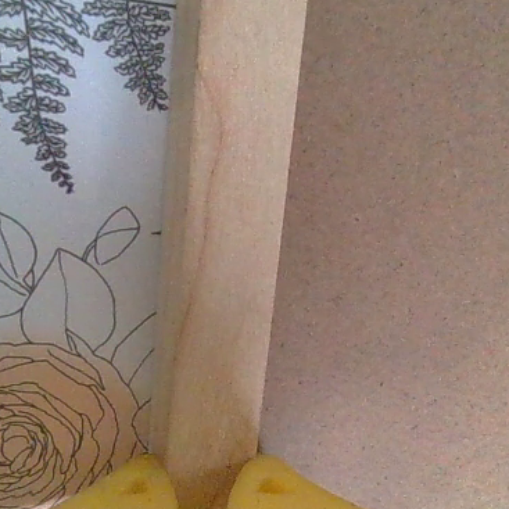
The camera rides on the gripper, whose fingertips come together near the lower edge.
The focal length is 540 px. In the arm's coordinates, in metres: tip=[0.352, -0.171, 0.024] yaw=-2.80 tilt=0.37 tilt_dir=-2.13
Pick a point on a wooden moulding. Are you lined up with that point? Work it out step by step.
Wooden moulding: pixel (240, 6)
Where the gripper would land: (192, 470)
Offset right in the picture ~ 0.005 m
Offset up in the picture ~ 0.077 m
Picture right, in the arm's axes = (cos(yaw), sin(yaw)) = (cos(-2.80), sin(-2.80)) = (-0.942, -0.335)
Picture up, in the arm's axes = (-sin(yaw), cos(yaw)) = (0.335, -0.942)
Move = offset right * picture right + offset up * picture up = 0.005 * (-0.942, -0.335) + 0.077 * (0.335, -0.942) = (0.021, -0.074) m
Goal = tip + move = (0.352, -0.171) + (0.021, -0.074) = (0.373, -0.245) m
Distance to move = sqrt(0.021**2 + (-0.074)**2) = 0.077 m
Lined up (within 0.02 m)? 0.077 >= 0.02, so no
